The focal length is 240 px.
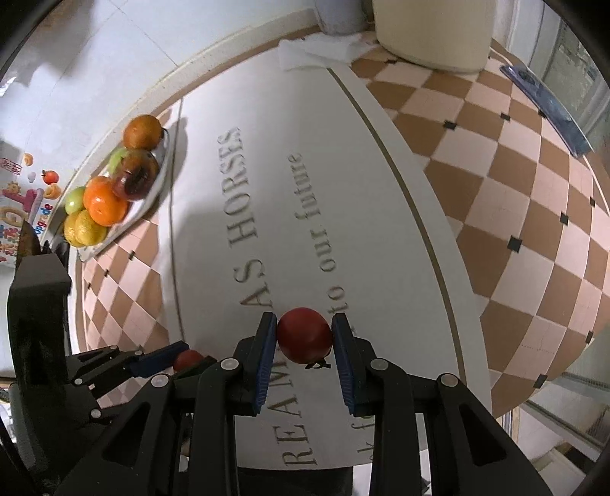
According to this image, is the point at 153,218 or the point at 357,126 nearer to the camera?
the point at 357,126

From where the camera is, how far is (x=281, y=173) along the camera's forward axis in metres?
0.198

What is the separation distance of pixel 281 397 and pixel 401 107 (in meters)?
0.276

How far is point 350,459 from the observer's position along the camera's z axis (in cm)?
13.3

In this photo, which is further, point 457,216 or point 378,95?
point 378,95

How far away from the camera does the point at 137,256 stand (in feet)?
0.786

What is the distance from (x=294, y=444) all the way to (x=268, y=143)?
272mm

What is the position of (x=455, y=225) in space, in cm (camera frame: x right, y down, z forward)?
(11.3, -2.5, 14.8)

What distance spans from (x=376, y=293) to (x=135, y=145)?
30.7 cm

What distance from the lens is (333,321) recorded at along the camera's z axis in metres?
0.115

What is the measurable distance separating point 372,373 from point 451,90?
0.276 metres

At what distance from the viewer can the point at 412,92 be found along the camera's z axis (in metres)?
0.178

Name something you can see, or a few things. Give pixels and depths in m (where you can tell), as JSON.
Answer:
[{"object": "dark red fruit", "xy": [134, 175], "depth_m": 0.197}, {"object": "brown-and-pink checked cloth", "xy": [514, 198]}, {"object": "cream container", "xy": [431, 30]}, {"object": "glass plate", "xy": [160, 179]}, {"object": "folded white cloth", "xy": [324, 50]}]

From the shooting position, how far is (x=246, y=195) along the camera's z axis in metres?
0.204

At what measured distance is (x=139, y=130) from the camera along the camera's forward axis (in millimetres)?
201

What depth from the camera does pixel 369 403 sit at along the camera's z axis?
6.6cm

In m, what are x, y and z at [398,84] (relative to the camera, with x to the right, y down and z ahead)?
(0.102, -0.186, 0.184)

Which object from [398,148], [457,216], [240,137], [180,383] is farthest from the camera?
[240,137]
